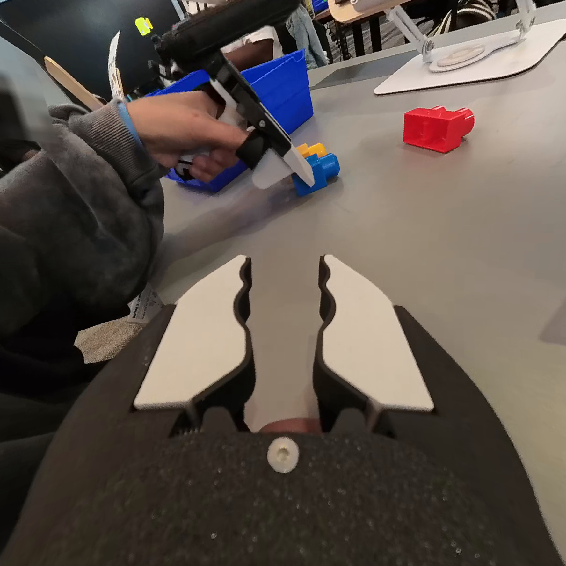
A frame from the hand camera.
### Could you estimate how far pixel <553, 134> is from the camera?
22.2 centimeters

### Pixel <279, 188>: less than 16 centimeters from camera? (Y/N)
N

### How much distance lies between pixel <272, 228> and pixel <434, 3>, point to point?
303.2 centimeters

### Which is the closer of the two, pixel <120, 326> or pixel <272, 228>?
pixel <272, 228>

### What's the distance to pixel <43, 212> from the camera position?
22.6 centimeters

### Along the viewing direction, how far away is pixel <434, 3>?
199.1 centimeters

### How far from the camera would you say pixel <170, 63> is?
23.1 centimeters

